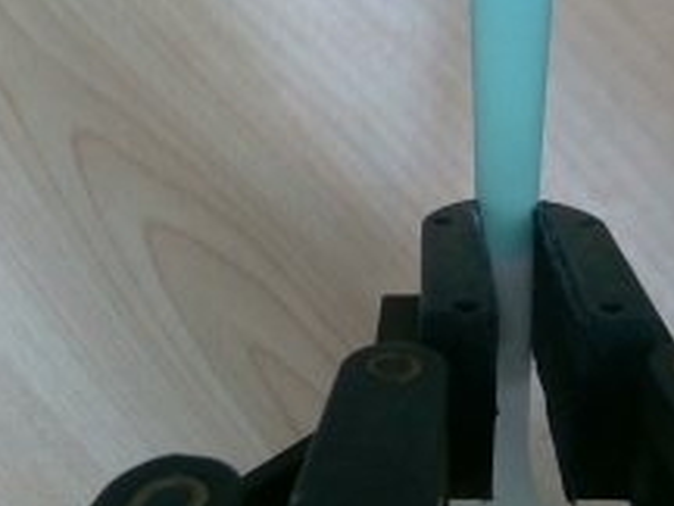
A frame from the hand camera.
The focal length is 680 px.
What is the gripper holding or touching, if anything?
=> It has a slim object, teal at one end and whitish at the other, between its jaws.
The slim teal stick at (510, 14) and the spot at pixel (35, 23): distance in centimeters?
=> ~13.9 centimeters
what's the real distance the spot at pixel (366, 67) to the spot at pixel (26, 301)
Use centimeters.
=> ~10.1 centimeters
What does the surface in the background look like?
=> Light wood with visible grain
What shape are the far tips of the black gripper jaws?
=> The tips of the jaws are rounded.
